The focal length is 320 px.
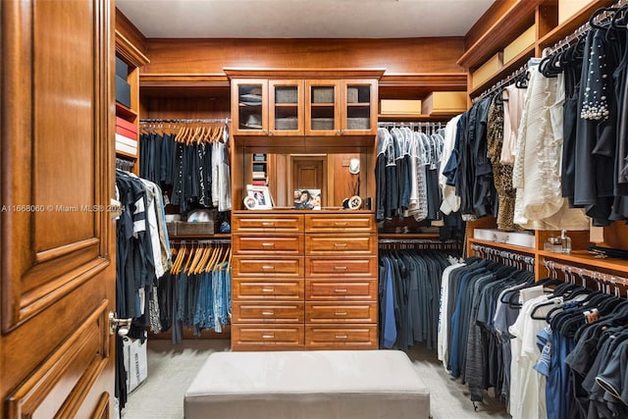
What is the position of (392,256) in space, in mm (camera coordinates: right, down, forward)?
(694, 419, 2871)

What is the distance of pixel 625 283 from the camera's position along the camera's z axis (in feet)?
4.46

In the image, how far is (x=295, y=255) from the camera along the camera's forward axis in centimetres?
272

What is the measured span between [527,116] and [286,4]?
205 centimetres

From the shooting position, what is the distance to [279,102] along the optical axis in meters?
2.75

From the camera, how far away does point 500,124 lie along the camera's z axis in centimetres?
185

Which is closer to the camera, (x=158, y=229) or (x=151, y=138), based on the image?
(x=158, y=229)

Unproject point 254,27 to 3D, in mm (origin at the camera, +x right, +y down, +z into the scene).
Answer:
(-540, -1652, 2936)

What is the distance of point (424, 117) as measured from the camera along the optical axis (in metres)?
2.95

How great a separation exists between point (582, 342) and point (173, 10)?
3401 mm

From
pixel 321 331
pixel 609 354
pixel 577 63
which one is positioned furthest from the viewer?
pixel 321 331

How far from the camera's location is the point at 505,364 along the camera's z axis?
5.77ft

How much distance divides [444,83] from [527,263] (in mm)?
1706

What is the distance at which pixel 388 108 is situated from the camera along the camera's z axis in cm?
294

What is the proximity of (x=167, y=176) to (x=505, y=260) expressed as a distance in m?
2.79

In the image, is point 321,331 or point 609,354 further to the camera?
point 321,331

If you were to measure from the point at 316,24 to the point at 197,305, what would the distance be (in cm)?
270

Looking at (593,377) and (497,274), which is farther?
(497,274)

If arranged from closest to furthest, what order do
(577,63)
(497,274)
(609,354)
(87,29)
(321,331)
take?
(87,29) < (609,354) < (577,63) < (497,274) < (321,331)

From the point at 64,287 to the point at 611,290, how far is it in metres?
2.17

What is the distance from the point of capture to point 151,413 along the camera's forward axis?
6.79ft

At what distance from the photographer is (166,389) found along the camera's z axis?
2.34 metres

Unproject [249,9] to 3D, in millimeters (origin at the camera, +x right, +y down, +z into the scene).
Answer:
(-533, -1662, 2678)
